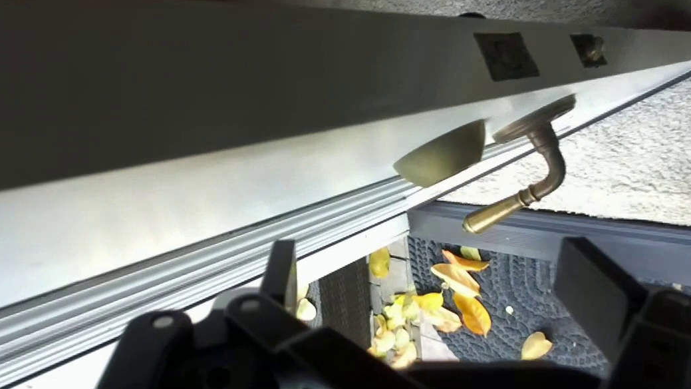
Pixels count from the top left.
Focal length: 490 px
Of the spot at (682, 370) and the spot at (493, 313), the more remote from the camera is the spot at (493, 313).
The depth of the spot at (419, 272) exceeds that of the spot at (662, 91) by 26.3 in.
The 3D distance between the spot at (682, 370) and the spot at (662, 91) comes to 47.3 in.
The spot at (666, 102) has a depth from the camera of 42.4 in.
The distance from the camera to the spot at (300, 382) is 3.5 in.
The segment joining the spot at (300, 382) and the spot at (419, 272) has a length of 66.7 in.
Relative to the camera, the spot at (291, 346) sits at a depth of 3.6 in.
